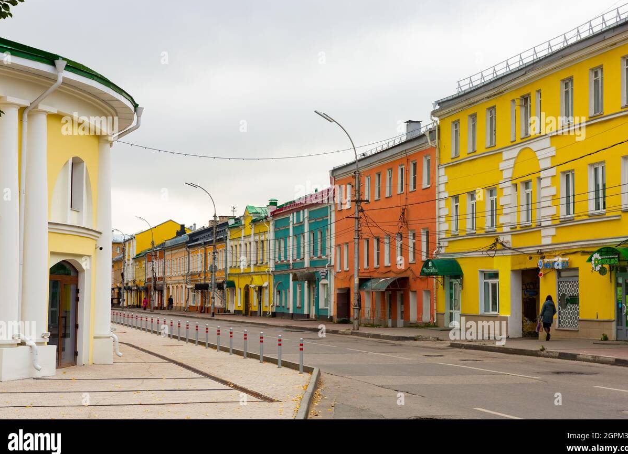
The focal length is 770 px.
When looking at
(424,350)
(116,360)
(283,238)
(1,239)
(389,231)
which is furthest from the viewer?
(283,238)

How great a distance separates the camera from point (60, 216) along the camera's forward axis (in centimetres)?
1786

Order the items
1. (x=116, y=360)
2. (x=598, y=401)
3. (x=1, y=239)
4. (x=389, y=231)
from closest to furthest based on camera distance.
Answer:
1. (x=598, y=401)
2. (x=1, y=239)
3. (x=116, y=360)
4. (x=389, y=231)

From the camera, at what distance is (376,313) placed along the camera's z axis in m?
44.4

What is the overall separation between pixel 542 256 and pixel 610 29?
8.77 meters

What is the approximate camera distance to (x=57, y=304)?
710 inches

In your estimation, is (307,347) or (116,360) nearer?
(116,360)

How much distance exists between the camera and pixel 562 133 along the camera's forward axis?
28691 millimetres

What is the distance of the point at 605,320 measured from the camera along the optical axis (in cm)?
2605

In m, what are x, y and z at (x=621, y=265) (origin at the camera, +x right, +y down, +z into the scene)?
(10.25, 1.29, 25.48)

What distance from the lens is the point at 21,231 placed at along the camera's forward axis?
16.2 m

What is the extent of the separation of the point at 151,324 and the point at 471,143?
18.7m

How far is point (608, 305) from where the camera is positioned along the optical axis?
26.0 meters

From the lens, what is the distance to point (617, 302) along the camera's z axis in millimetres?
25631

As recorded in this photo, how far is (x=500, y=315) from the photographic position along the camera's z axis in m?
32.3

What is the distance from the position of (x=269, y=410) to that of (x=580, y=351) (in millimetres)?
14072

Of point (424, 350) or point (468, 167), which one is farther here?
point (468, 167)

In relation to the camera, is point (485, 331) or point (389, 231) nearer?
point (485, 331)

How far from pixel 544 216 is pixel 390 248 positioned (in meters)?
14.7

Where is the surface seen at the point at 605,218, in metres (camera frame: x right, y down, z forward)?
(9.95, -0.30, 26.07)

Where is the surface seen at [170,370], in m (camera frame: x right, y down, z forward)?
(-3.42, 3.42, 18.40)

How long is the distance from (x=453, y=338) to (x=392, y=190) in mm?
13995

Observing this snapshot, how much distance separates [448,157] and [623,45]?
1239 centimetres
